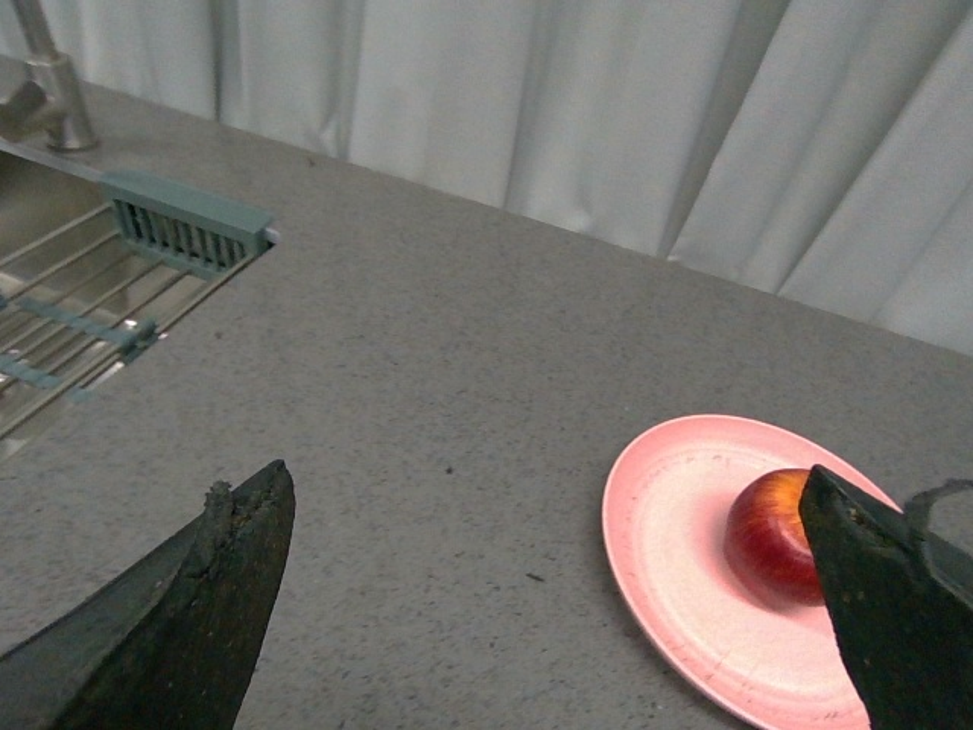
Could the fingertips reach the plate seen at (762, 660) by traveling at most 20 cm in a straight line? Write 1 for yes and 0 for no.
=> 0
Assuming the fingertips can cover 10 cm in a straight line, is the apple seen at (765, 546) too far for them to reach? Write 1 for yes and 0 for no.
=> 1
